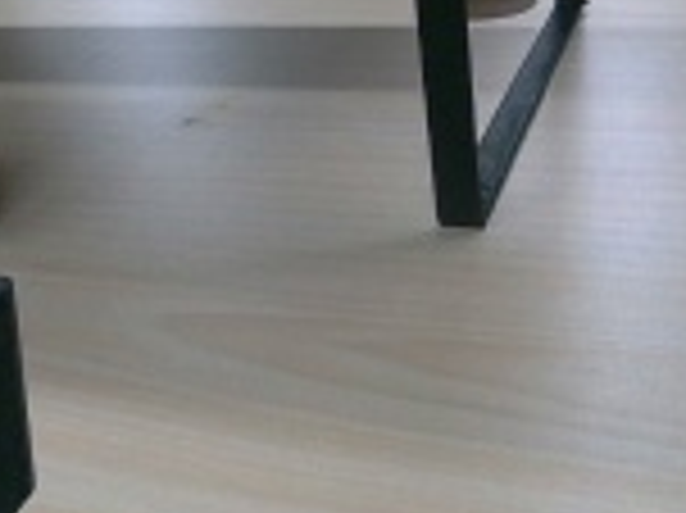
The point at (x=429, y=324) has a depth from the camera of 28.8 centimeters.
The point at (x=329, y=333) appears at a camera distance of 28.8 centimeters.
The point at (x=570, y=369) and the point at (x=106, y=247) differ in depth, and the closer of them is the point at (x=570, y=369).
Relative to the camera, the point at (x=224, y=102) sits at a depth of 45.7 centimeters.
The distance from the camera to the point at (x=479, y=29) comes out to 50.2 centimeters.
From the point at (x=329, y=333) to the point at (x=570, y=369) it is 7.0 centimeters.
